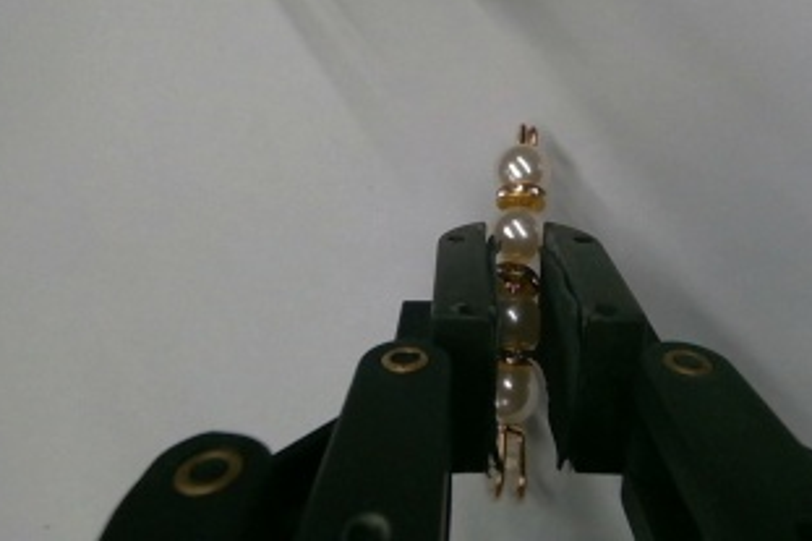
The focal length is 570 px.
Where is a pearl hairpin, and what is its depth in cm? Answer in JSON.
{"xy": [518, 294], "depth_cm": 9.2}
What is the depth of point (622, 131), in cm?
13.0
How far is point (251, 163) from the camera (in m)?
0.145
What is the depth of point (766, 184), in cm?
12.2
